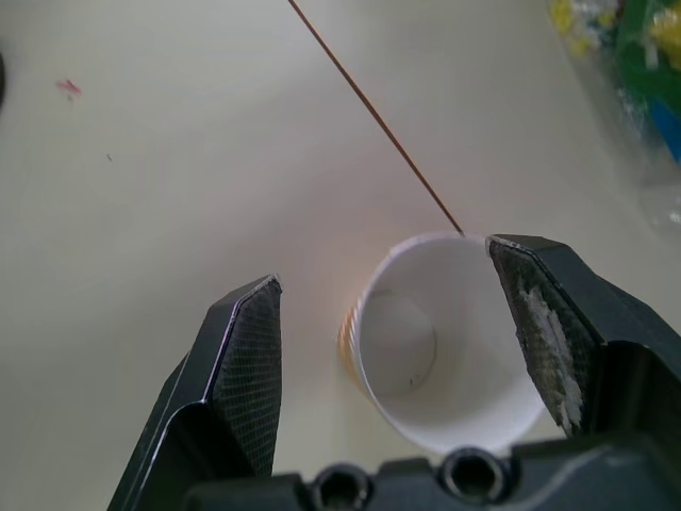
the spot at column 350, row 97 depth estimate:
23.8 cm
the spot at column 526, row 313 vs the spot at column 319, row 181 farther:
The spot at column 319, row 181
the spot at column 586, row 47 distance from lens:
28.7 cm
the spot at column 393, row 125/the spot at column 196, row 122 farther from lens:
The spot at column 393, row 125
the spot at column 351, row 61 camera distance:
24.1 cm
